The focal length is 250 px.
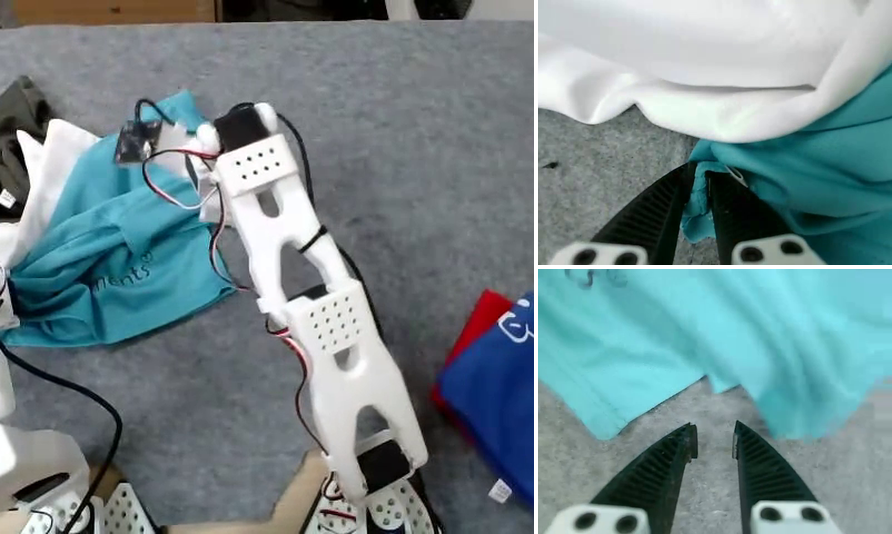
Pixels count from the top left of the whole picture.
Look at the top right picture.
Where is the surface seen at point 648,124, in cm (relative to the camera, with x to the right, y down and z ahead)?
(-2.8, -0.2, 12.0)

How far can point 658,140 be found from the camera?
0.397ft

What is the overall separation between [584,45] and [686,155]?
68 mm

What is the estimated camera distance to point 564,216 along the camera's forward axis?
0.13m

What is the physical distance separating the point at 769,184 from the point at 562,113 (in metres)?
0.10

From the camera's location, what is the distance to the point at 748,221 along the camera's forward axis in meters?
0.09

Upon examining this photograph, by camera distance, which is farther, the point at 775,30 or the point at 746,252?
the point at 775,30

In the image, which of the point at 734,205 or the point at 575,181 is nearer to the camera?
the point at 734,205

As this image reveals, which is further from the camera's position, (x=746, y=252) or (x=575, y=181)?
(x=575, y=181)

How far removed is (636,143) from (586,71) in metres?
0.04

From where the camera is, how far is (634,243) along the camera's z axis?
8.0 centimetres

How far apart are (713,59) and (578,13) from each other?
63 millimetres

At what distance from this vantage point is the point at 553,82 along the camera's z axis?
10.8 cm

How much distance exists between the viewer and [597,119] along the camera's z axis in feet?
0.37

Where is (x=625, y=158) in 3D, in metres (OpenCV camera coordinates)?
(-0.041, 0.014, 0.124)

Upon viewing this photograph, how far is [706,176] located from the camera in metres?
0.12

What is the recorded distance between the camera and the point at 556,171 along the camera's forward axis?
0.13 m
